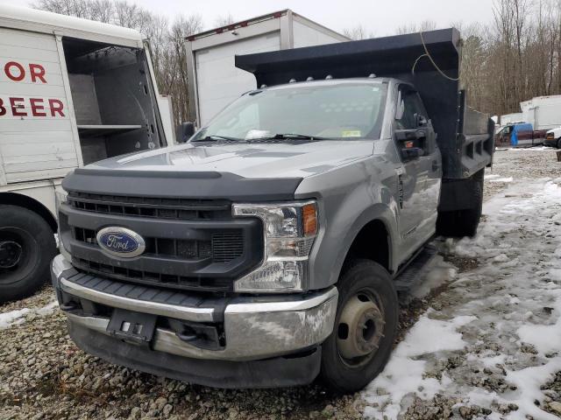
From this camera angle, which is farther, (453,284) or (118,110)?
(118,110)

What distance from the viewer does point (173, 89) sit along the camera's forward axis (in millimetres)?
33938

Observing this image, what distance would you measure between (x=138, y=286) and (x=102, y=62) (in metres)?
5.00

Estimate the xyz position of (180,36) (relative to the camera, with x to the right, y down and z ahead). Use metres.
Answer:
(-8.66, -15.01, 37.53)

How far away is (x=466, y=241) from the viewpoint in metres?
5.75

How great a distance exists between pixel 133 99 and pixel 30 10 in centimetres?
177

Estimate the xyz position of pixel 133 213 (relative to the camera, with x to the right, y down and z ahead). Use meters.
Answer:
(-0.75, 0.02, 2.22)

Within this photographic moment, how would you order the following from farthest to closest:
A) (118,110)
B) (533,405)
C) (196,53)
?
(196,53)
(118,110)
(533,405)

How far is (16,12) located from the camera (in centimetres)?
436

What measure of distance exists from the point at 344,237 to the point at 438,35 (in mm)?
2649

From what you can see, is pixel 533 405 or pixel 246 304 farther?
pixel 533 405

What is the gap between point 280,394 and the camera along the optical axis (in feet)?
8.61

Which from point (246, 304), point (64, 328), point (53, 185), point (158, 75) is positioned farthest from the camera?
point (158, 75)

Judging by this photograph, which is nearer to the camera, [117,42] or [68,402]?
[68,402]

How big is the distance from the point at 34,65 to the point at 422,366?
457 cm

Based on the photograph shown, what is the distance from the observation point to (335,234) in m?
2.15

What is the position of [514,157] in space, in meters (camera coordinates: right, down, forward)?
(10.14, -2.26, 18.88)

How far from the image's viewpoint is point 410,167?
10.8 feet

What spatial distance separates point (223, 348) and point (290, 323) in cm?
34

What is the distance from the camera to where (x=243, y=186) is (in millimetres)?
1988

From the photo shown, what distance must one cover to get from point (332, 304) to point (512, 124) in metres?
27.3

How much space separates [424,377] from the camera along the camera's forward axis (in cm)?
269

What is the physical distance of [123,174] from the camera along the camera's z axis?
2293 mm
